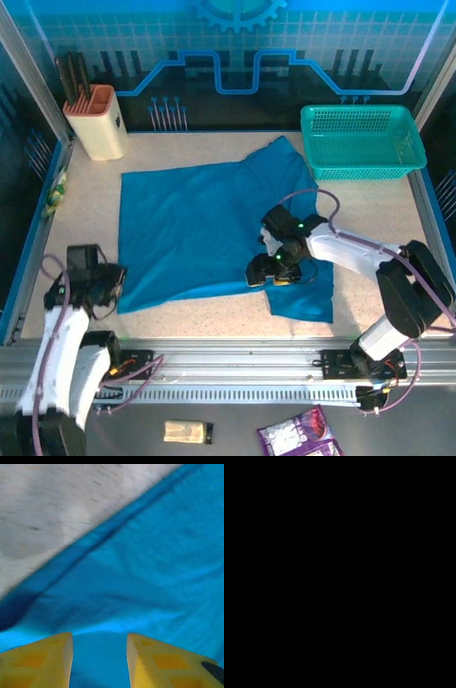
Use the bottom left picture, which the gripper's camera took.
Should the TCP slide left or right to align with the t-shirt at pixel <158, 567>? right
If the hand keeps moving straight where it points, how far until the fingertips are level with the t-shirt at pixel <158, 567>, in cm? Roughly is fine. roughly 11 cm
